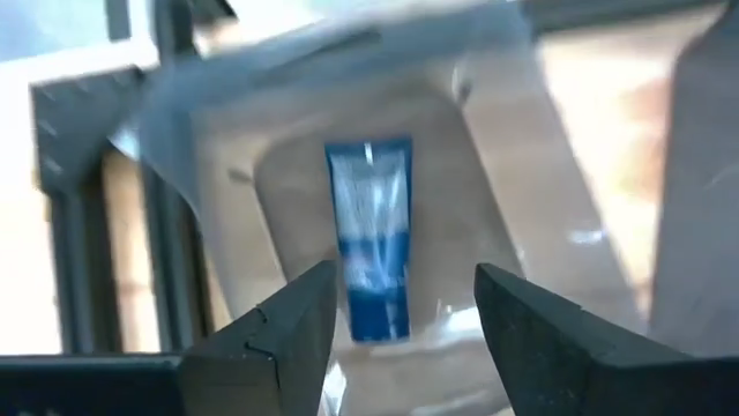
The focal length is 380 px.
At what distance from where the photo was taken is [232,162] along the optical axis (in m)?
0.212

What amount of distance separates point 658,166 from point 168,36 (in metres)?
0.268

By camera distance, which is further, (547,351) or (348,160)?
(348,160)

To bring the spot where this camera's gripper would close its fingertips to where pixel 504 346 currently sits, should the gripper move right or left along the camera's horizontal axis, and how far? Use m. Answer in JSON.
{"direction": "right", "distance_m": 0.021}

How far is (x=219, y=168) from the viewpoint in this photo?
0.213 m

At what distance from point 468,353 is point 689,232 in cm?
13.1

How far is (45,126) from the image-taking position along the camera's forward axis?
0.661 feet

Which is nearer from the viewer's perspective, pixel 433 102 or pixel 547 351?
pixel 547 351

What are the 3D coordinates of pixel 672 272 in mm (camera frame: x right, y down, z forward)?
(157, 32, 193)

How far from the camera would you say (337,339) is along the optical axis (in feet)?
0.673

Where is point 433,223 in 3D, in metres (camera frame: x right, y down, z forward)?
(0.033, 0.006, 0.204)

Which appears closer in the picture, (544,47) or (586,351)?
(586,351)

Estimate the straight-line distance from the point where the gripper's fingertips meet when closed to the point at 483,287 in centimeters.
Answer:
2.2

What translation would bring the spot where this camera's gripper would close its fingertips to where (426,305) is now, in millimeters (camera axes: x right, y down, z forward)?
(19, 32, 92)

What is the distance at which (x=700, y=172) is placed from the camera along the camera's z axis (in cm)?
19.2

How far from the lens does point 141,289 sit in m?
0.213

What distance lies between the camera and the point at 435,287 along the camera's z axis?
0.202 meters

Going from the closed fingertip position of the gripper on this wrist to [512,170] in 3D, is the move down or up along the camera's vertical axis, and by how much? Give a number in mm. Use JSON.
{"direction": "up", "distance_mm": 42}

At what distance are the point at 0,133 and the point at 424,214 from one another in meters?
0.255

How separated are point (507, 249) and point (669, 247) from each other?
0.083m

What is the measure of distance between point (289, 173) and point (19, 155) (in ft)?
0.536

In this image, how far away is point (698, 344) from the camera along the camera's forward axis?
191mm

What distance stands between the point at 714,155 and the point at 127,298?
328 millimetres

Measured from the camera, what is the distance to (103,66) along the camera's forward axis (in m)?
0.201

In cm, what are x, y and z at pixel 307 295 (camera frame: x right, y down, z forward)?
(-1.4, 1.8, 8.1)
